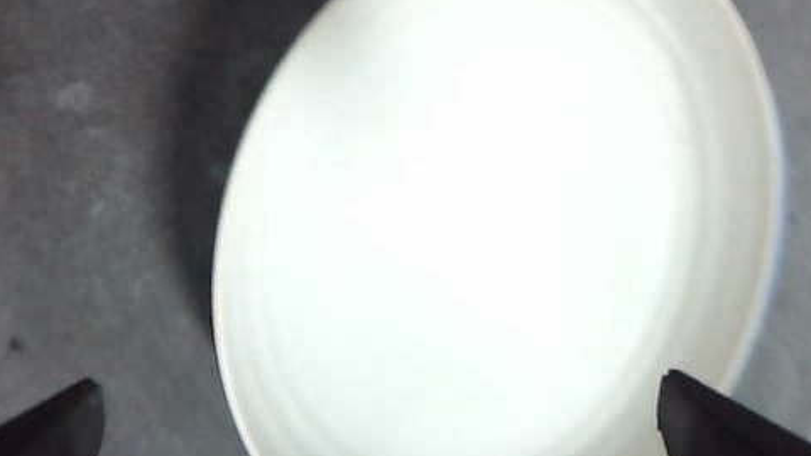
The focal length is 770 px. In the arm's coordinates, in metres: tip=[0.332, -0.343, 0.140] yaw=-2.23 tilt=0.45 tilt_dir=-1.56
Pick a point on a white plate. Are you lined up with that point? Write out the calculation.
White plate: pixel (507, 213)
Going straight down, the gripper lands at: (256, 285)
Gap right in the image: about 0.085 m
Gap up in the image: about 0.018 m
Image right, in the arm's axes = (cos(yaw), sin(yaw)) = (cos(-2.23), sin(-2.23)) = (-0.612, -0.790)
Image up, in the arm's axes = (-sin(yaw), cos(yaw)) = (0.790, -0.612)
Move = gap right * image right + gap up * image up = 0.085 * (-0.612, -0.790) + 0.018 * (0.790, -0.612) = (-0.038, -0.078) m
New position = tip + move = (0.332, -0.343) + (-0.038, -0.078) = (0.294, -0.421) m
Length of the move = sqrt((-0.038)^2 + (-0.078)^2) = 0.087 m
Lined up (within 0.02 m)? 0.087 >= 0.02, so no
